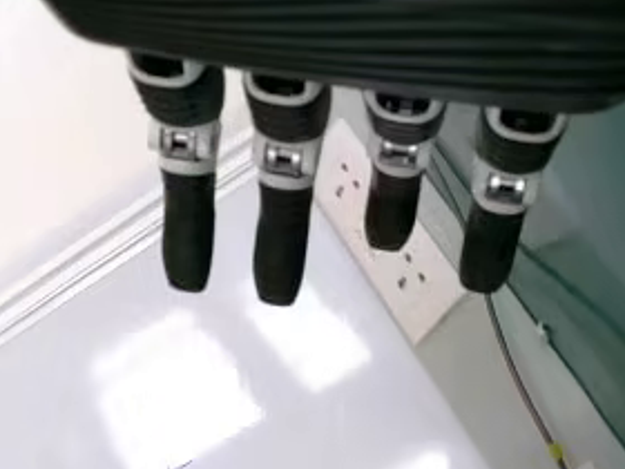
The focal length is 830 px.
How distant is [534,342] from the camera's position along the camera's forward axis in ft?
2.468

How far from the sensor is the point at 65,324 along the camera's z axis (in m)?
0.933

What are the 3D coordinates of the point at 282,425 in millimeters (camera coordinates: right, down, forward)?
(-32, 192, 823)

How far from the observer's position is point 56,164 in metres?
1.043

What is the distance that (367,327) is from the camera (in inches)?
33.20

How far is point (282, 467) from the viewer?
2.637 ft

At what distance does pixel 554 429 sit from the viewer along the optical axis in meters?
0.724

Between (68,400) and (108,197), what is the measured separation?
251 millimetres

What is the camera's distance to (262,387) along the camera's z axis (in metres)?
0.846

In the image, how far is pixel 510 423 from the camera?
29.83 inches

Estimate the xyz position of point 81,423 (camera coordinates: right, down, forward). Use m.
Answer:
(-0.253, 0.203, 0.876)

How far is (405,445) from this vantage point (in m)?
0.785

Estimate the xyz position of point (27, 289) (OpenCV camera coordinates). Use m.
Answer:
(-0.338, 0.062, 0.960)

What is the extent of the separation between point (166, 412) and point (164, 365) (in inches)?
2.06

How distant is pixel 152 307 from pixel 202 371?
0.100 meters
